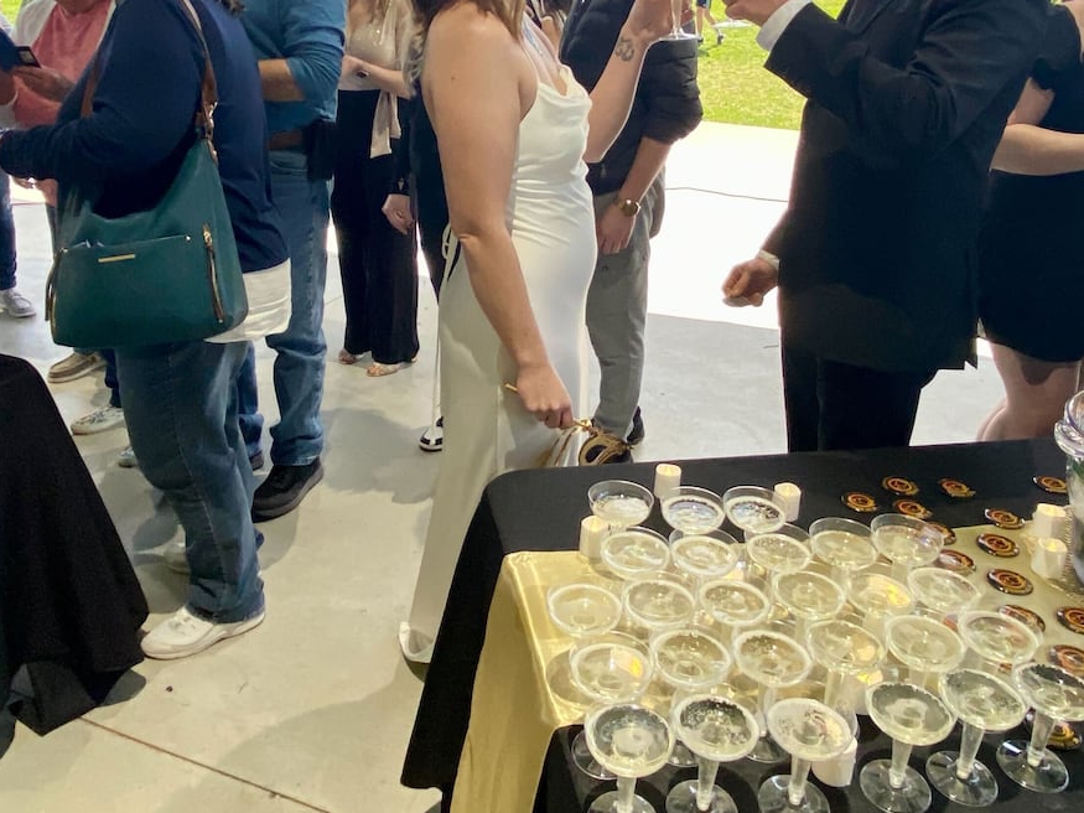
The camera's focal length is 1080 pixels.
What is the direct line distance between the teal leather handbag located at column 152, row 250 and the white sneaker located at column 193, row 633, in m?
0.867
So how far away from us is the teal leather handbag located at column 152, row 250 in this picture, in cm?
189.5
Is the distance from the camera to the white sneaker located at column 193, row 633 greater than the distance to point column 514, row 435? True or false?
True
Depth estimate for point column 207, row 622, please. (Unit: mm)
2297
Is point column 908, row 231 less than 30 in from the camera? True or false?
False
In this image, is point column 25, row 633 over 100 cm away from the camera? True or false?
True
